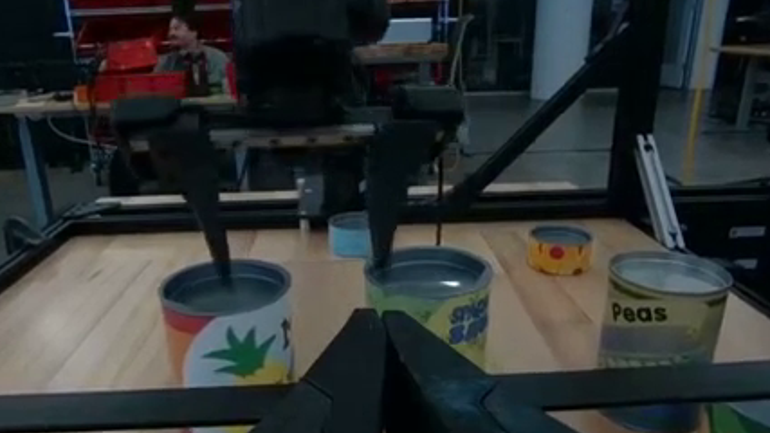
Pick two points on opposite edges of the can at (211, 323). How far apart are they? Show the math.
True span ≈ 6.1 cm
Edge pixels: (166, 326), (291, 320)
Span in pixels = sqrt((291 - 166)^2 + (326 - 320)^2) = 125 px
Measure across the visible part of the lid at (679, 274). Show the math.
True span ≈ 6.8 cm
Edge pixels: (612, 274), (727, 274)
Span in pixels = 727 - 612 = 115 px
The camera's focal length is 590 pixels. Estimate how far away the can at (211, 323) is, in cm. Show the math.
Distance from the camera = focal length * true span / span in pixels = 590 * 6.1 / 125 = 28.8 cm
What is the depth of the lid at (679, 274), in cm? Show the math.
Distance from the camera = focal length * true span / span in pixels = 590 * 6.8 / 115 = 34.9 cm
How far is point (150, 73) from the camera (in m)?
3.371
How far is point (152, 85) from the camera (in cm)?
332.0
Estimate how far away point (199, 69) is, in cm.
336.8
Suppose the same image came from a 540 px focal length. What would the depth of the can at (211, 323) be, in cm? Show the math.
Distance from the camera = focal length * true span / span in pixels = 540 * 6.1 / 125 = 26.4 cm
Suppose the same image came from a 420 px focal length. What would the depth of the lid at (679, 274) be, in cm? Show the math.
Distance from the camera = focal length * true span / span in pixels = 420 * 6.8 / 115 = 24.8 cm
